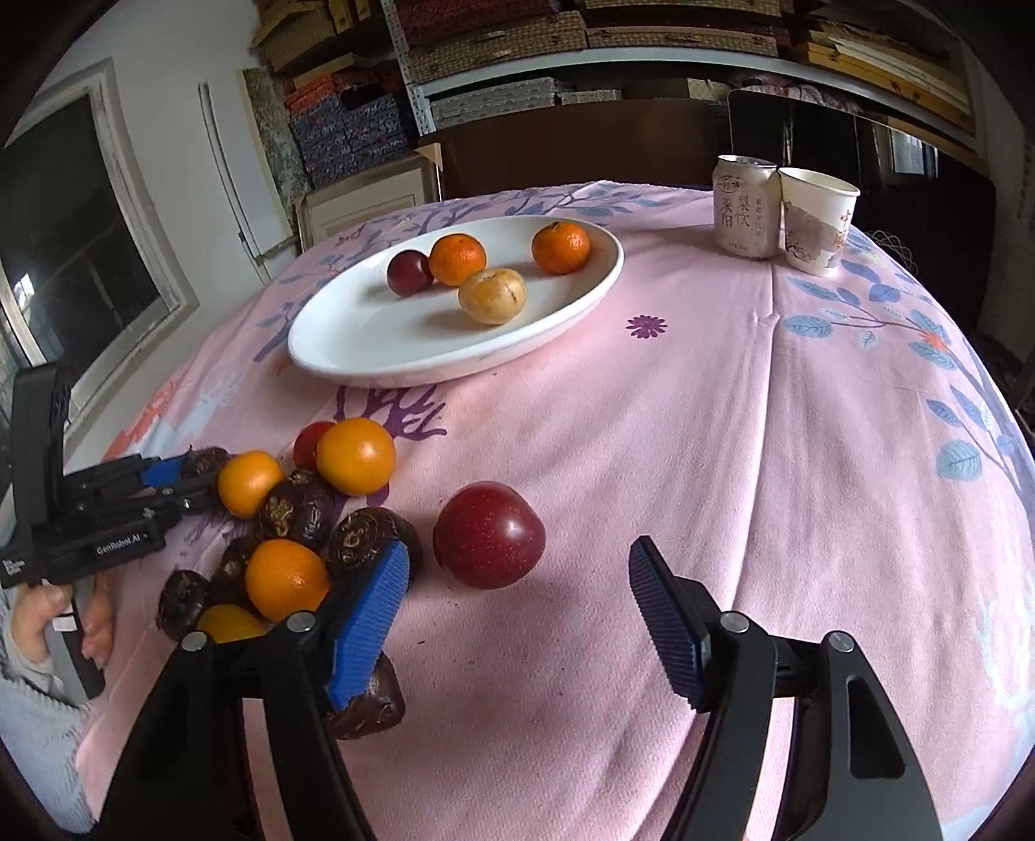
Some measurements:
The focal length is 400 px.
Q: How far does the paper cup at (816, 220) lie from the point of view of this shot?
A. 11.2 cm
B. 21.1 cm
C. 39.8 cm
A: B
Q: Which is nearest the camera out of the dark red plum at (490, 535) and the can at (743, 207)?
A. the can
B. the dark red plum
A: B
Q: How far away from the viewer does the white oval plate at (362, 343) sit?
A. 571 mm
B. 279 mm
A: B
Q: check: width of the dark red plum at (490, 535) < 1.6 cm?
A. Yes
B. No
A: B
